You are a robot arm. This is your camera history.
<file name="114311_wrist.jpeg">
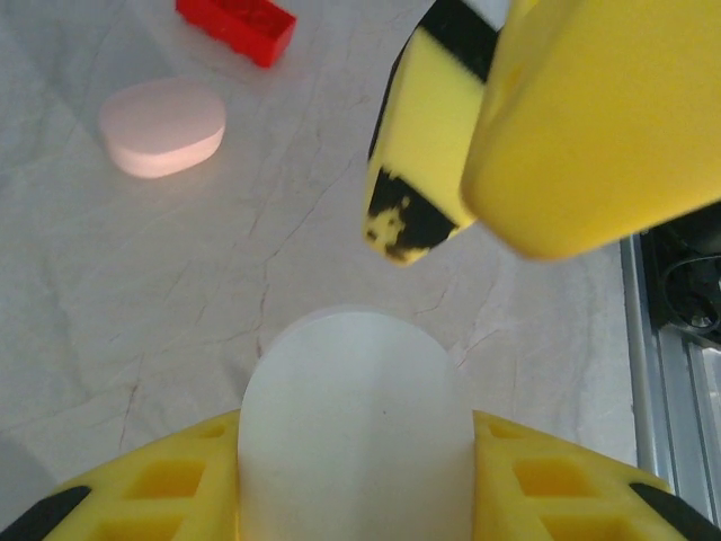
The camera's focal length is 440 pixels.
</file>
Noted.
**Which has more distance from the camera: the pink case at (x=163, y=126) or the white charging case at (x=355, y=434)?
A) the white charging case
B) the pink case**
B) the pink case

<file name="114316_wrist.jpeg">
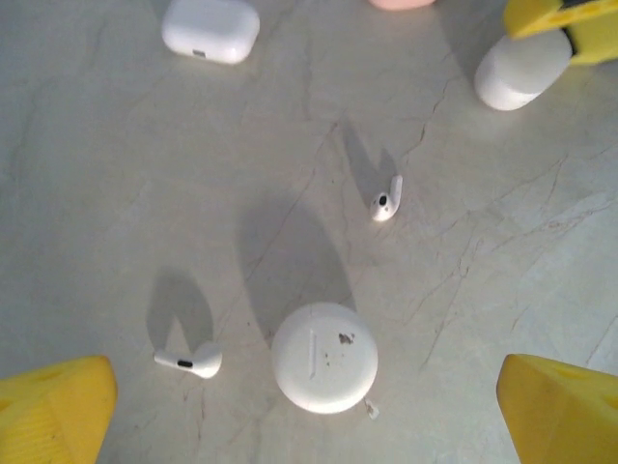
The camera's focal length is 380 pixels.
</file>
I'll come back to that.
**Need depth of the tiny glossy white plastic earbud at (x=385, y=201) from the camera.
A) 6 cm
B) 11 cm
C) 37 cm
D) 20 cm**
D) 20 cm

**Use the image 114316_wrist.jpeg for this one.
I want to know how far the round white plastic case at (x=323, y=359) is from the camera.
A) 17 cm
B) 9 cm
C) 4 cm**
A) 17 cm

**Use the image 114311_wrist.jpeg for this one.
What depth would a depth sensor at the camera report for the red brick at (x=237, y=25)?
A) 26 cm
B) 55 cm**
A) 26 cm

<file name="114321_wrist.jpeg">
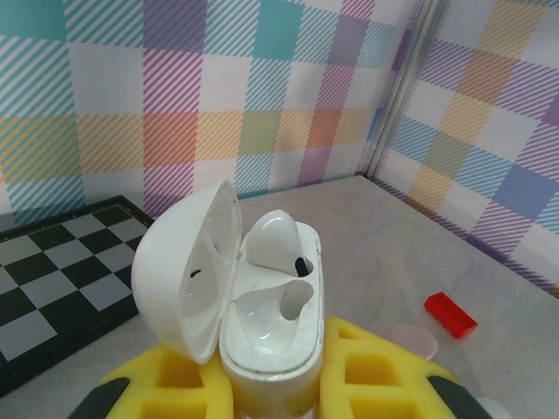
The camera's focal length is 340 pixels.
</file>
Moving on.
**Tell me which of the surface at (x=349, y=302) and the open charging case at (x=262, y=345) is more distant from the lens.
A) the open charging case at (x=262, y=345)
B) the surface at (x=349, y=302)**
B) the surface at (x=349, y=302)

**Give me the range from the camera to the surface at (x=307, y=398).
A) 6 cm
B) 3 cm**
A) 6 cm

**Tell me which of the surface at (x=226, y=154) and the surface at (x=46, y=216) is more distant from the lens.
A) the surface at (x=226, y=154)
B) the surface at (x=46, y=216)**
A) the surface at (x=226, y=154)

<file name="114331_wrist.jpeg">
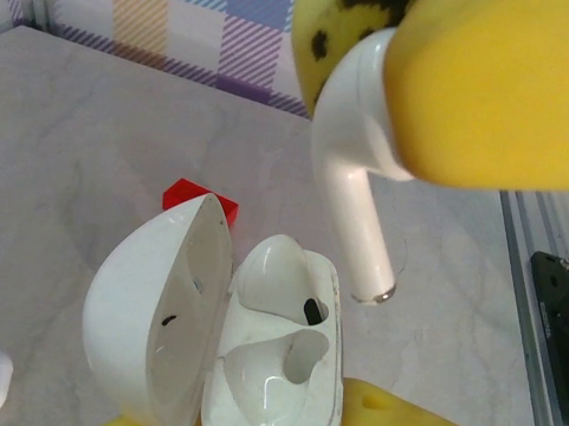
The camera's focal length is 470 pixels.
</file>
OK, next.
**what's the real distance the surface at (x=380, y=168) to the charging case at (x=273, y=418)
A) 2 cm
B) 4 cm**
B) 4 cm

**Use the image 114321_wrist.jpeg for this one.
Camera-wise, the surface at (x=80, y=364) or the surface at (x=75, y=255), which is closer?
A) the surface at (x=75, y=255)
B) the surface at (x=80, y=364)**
B) the surface at (x=80, y=364)

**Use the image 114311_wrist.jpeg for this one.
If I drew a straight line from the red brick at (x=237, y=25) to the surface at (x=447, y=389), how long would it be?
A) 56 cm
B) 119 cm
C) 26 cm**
C) 26 cm

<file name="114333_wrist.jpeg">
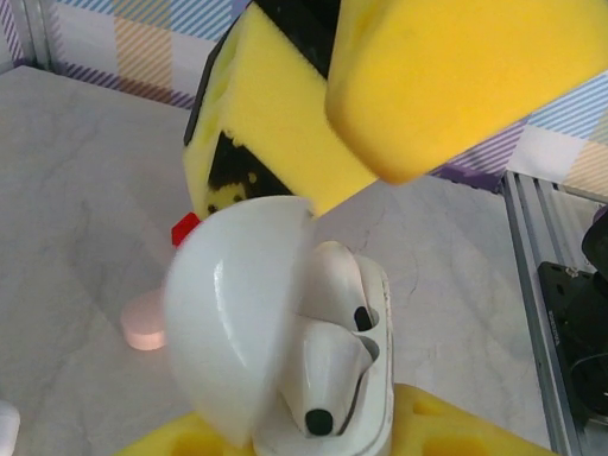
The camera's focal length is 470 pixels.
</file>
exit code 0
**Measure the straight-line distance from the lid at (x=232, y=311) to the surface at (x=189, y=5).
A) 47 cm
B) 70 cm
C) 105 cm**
B) 70 cm

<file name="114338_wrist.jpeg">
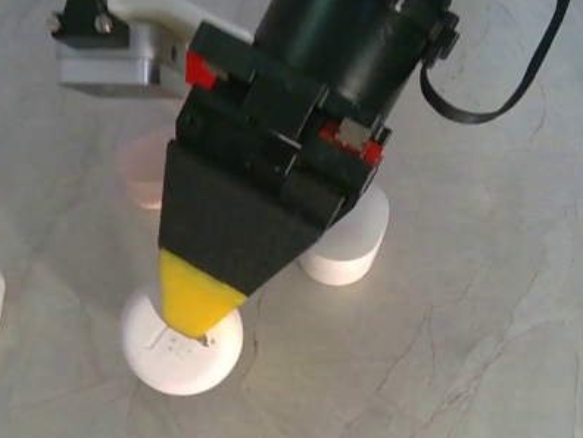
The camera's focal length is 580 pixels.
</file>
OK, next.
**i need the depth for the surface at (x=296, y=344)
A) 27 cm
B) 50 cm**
A) 27 cm

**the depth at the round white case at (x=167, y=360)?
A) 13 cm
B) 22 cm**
B) 22 cm

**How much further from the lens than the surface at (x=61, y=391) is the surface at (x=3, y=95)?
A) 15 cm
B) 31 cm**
A) 15 cm

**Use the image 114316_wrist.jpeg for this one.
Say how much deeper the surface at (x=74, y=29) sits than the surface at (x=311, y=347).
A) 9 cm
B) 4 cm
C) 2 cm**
A) 9 cm

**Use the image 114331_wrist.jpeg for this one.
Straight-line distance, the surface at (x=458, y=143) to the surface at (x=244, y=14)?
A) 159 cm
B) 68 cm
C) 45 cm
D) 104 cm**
B) 68 cm

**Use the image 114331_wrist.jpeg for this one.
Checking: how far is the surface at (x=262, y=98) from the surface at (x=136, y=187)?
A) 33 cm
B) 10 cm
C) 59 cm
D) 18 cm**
A) 33 cm

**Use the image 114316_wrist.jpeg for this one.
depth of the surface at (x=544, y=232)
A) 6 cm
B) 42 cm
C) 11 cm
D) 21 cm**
D) 21 cm

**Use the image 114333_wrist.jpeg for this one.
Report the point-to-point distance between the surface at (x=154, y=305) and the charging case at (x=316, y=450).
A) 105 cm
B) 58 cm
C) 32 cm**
C) 32 cm

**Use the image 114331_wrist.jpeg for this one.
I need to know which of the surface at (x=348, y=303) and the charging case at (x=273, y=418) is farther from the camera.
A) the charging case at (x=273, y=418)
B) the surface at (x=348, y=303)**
B) the surface at (x=348, y=303)

